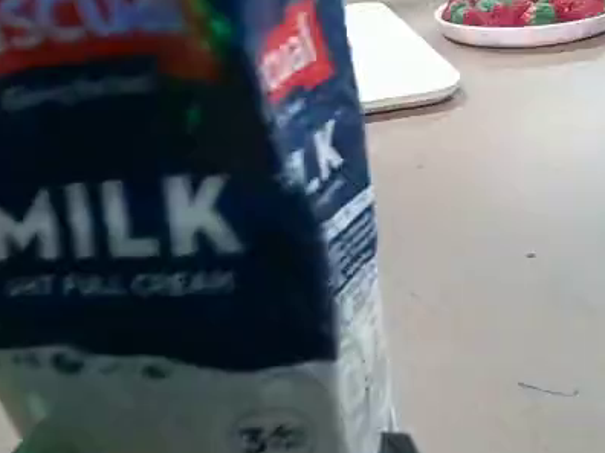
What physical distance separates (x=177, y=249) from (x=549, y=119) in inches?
15.53

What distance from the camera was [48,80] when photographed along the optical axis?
0.077 m

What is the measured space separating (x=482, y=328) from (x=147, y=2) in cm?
21.5

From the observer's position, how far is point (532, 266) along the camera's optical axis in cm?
28.5

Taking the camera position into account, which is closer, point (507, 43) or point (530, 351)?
point (530, 351)

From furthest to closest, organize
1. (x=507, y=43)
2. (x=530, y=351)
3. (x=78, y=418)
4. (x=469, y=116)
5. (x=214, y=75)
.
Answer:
(x=507, y=43)
(x=469, y=116)
(x=530, y=351)
(x=78, y=418)
(x=214, y=75)

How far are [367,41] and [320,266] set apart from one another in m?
0.571

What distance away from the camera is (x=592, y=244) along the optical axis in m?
0.294

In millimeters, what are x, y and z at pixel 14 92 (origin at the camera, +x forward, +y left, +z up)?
(78, 39, 18)

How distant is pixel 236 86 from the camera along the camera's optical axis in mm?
77

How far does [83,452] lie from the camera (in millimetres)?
110

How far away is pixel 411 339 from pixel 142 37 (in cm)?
20.2

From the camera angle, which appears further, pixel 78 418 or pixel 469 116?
pixel 469 116

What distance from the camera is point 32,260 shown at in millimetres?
89

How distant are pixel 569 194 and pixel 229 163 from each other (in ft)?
0.979

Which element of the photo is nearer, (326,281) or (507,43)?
(326,281)

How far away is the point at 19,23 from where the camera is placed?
7.4cm

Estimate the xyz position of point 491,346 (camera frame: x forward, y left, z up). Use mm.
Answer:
(243, -75, -49)

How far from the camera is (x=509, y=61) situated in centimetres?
54.3

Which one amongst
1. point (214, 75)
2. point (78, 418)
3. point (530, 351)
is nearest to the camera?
point (214, 75)

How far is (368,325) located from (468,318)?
0.142 metres

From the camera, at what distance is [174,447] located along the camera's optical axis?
0.108 m

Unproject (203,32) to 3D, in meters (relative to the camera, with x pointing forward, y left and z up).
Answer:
(0.074, 0.013, 0.025)
